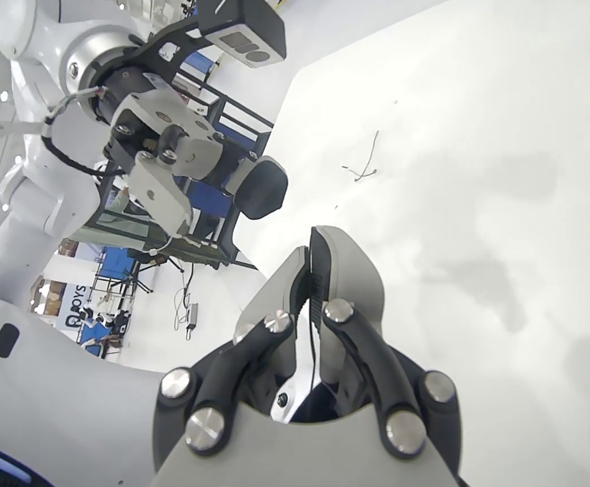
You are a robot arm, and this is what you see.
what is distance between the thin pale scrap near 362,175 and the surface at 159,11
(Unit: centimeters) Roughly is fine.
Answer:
It's about 636 cm.
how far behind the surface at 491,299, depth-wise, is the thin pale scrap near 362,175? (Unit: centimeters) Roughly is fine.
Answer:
Just about 21 cm.
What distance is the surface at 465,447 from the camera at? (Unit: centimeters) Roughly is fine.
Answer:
Roughly 24 cm from the viewpoint.
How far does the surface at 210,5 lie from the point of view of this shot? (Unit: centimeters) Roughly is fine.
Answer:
16 cm or so.
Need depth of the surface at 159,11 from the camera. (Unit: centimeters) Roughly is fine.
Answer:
Maybe 470 cm.
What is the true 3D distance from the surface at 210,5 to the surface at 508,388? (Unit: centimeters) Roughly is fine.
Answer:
Close to 38 cm.
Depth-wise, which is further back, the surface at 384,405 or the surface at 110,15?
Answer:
The surface at 110,15 lies farther out.
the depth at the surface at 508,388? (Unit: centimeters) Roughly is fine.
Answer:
23 cm.
